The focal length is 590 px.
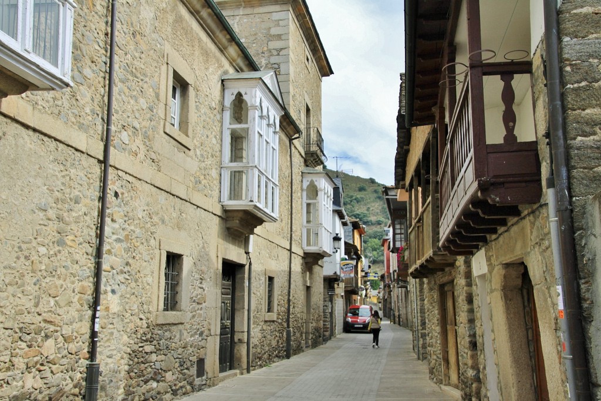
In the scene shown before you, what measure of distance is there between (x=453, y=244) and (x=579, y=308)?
3.65m

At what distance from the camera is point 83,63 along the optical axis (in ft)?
24.0

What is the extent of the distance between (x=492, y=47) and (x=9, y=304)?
19.7 feet

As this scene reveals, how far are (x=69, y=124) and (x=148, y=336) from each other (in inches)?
139

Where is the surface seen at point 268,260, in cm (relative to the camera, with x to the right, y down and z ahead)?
(-87, 163, 1584)

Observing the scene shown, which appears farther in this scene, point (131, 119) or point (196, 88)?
point (196, 88)

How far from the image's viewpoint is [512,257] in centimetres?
570

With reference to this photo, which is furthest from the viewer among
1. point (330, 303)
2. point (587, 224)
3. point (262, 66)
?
point (330, 303)

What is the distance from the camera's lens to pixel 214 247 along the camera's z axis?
11758 millimetres

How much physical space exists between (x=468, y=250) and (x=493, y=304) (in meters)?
1.11

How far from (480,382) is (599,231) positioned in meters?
5.24

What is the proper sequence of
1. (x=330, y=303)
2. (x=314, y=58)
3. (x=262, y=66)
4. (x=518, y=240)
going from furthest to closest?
(x=330, y=303) > (x=314, y=58) > (x=262, y=66) > (x=518, y=240)

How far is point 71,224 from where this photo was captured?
700 centimetres

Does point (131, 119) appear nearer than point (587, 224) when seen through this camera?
No

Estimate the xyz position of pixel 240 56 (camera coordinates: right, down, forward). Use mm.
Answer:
(-1347, -3246, 13250)

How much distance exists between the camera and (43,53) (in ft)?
19.0

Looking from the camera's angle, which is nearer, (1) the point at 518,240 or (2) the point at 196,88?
(1) the point at 518,240

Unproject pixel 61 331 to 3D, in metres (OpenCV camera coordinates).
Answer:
(-2.75, 1.50, 6.73)

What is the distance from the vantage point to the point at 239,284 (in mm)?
13656

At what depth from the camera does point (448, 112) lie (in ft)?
22.5

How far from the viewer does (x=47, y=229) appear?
657cm

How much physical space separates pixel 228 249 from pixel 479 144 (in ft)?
28.1

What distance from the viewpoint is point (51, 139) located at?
6.64 m
